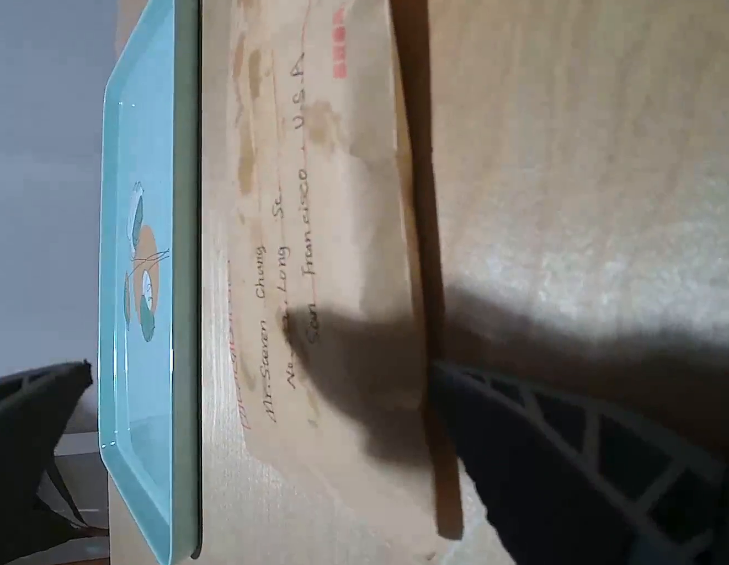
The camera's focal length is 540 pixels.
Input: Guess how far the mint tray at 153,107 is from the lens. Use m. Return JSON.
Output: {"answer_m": 0.341}
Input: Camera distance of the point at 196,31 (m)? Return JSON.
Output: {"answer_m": 0.273}
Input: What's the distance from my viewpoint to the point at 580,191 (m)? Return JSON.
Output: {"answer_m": 0.101}
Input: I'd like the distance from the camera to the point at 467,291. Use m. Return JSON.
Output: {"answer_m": 0.124}
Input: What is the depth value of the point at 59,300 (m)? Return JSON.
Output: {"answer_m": 1.390}
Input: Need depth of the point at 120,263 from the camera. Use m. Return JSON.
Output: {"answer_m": 0.423}
